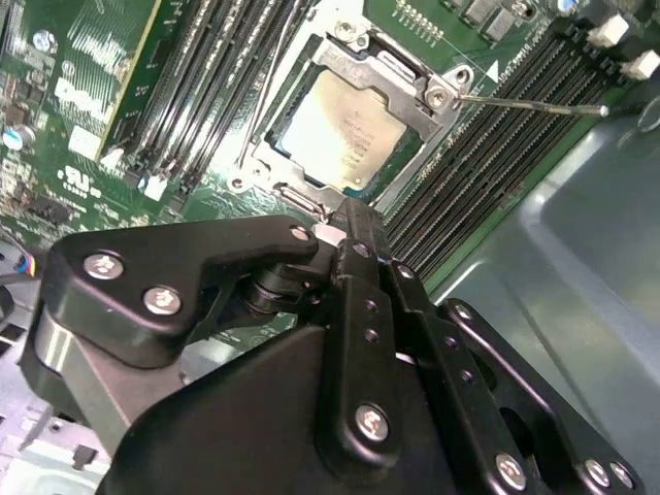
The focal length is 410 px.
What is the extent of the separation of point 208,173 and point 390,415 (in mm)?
156

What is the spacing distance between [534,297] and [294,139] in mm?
121

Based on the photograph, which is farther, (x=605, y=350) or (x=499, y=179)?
(x=499, y=179)

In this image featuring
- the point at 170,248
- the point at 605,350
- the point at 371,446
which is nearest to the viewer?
the point at 371,446

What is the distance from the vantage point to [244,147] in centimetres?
18.3

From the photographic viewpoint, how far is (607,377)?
126 mm

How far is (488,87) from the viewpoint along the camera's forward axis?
174 millimetres

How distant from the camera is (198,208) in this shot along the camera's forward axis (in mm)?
202

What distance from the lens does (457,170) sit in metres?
0.191

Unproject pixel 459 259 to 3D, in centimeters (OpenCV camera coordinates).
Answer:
(6.9, 0.7, 21.5)

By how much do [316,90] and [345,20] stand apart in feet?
0.094

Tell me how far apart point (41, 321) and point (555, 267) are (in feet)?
0.565

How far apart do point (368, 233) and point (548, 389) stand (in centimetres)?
7.1

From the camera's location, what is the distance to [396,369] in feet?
0.254

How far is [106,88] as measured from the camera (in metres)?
0.173

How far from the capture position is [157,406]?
0.059 metres

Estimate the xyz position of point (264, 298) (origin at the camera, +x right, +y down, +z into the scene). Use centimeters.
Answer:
(-1.7, 1.4, 10.8)

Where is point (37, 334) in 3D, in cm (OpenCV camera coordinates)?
(-5.2, 1.6, 7.3)

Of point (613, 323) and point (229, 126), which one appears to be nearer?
point (613, 323)

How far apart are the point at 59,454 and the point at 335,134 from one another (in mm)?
177

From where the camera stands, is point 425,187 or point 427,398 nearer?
point 427,398

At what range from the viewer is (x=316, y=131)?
17.5cm

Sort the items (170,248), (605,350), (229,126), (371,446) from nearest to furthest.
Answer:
(371,446) < (170,248) < (605,350) < (229,126)
